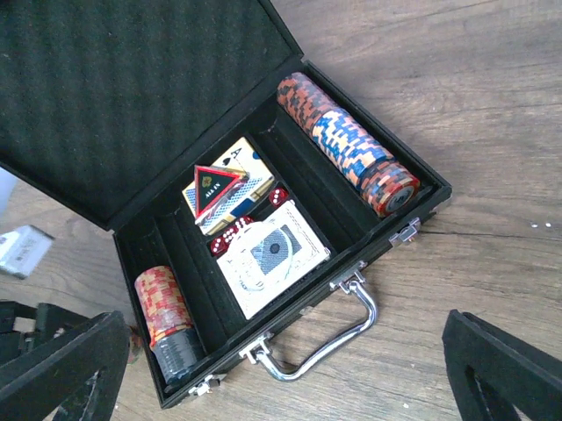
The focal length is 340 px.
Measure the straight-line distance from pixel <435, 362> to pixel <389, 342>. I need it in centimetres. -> roughly 3.3 centimetres
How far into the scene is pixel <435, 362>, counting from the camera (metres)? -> roughly 0.242 metres
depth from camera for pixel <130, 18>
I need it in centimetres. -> roughly 30.4 centimetres
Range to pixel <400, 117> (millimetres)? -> roughly 322 millimetres
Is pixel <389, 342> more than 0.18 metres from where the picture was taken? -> yes
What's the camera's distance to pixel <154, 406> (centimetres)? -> roughly 33.1 centimetres
